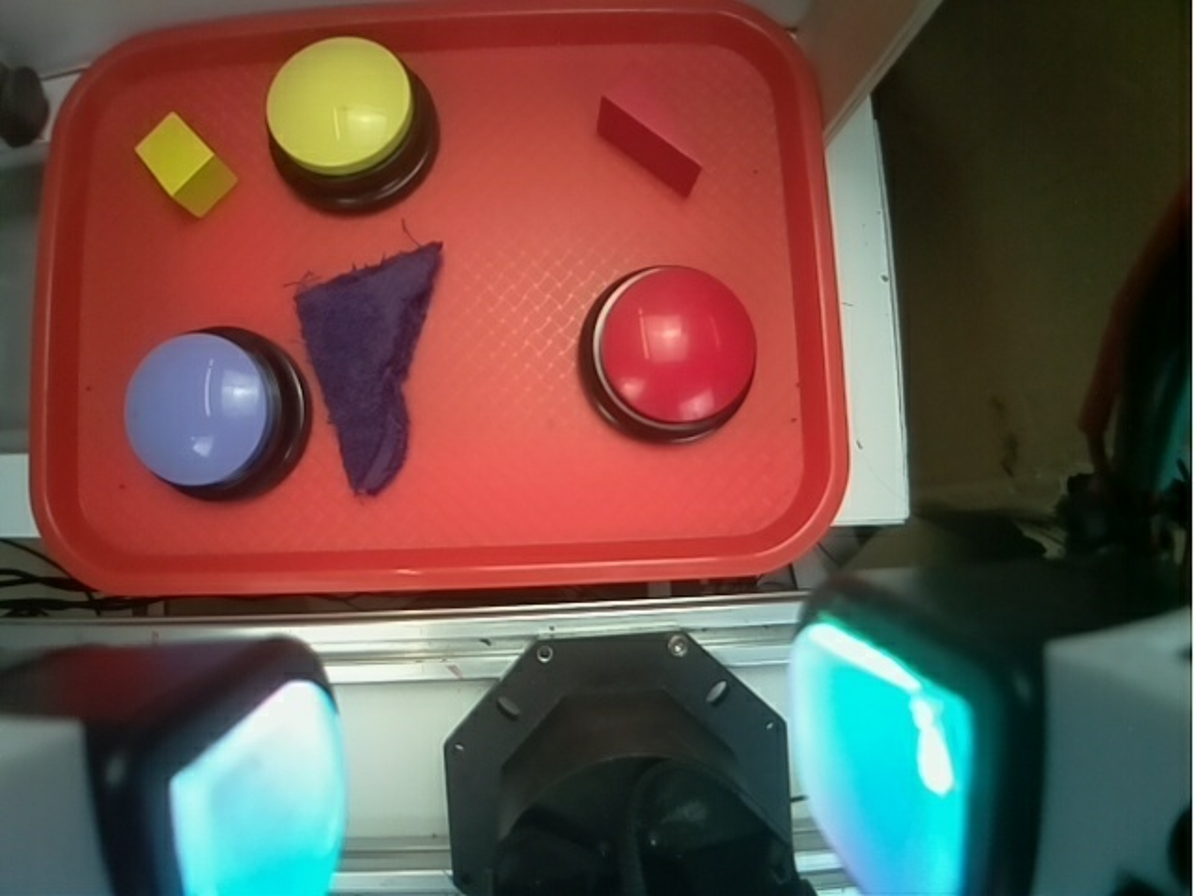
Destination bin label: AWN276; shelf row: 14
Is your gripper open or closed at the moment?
It's open.
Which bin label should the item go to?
Bin AWN276
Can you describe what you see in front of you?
I see a red tray holding three domed buttons in yellow, blue and red, along with a yellow block, a red block and a dark purple piece of cloth. The tray sits on a white surface, with some cables and a metal rail near its closest edge. My gripper's fingers are in the foreground, glowing blue-green.
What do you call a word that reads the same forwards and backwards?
A word that reads the same in both directions is called a palindrome.
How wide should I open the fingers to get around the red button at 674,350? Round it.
8 cm.
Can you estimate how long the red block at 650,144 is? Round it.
6 cm.
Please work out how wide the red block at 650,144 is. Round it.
3 cm.
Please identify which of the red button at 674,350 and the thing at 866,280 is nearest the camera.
The red button.
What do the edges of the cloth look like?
They are frayed, with loose threads sticking out.
